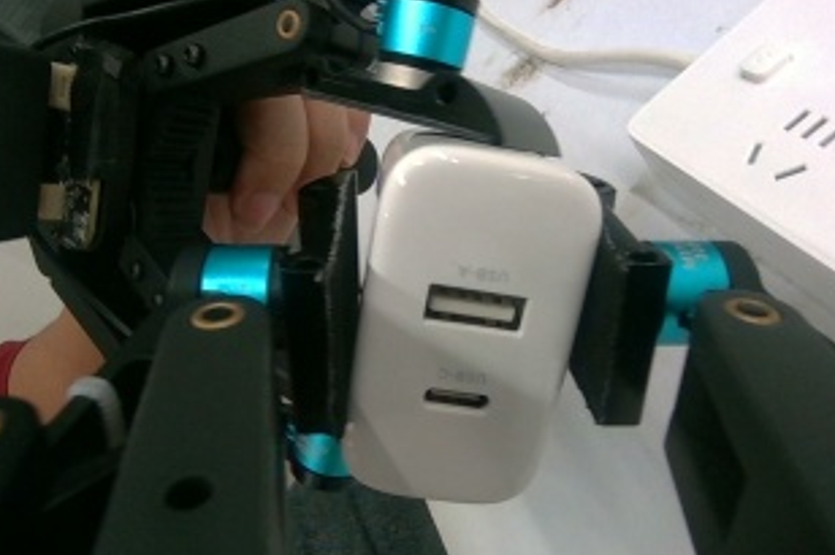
If a person looks straight into the lens, is the white power strip @ [809, 134] on their right side relative to the white charger @ [489, 217]?
no
Using clock directions with 12 straight ahead, is the white power strip @ [809, 134] nearer 3 o'clock or 9 o'clock for someone in front of the camera facing it?
9 o'clock
